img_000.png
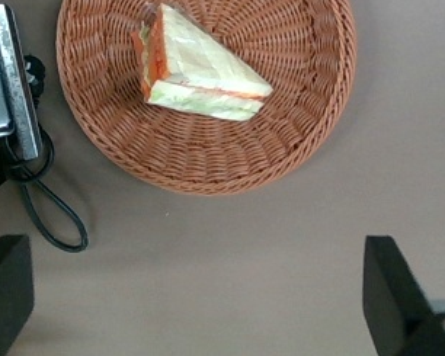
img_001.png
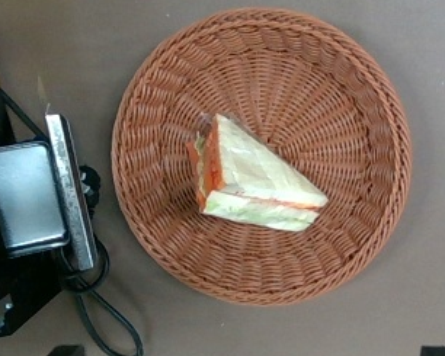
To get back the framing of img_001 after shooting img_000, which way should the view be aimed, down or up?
Up.
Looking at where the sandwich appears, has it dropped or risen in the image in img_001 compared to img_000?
Dropped.
